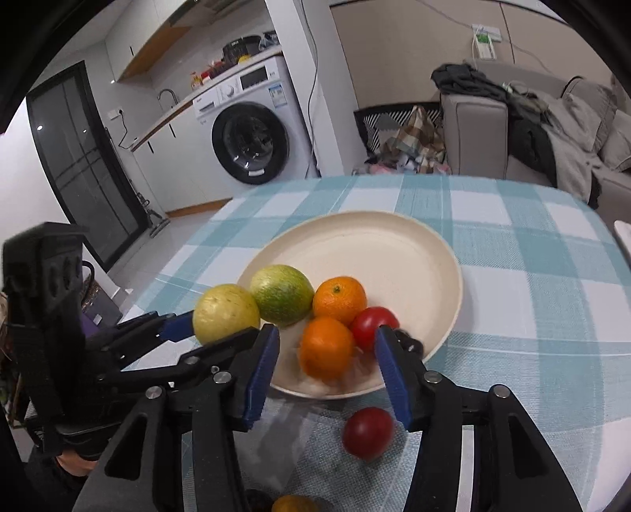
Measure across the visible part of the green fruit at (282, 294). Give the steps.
True size ≈ 4.9 cm
Endpoints: (269, 265), (296, 322)
Apparent size = sqrt((296 - 269)^2 + (322 - 265)^2) = 63 px
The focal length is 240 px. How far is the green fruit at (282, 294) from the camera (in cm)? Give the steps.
Depth = focal length * true size / apparent size = 240 * 4.9 / 63 = 18.7 cm
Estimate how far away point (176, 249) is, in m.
1.450
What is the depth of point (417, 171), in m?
1.122
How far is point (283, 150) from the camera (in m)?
1.025
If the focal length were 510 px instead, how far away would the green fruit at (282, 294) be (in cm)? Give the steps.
Depth = focal length * true size / apparent size = 510 * 4.9 / 63 = 39.7 cm
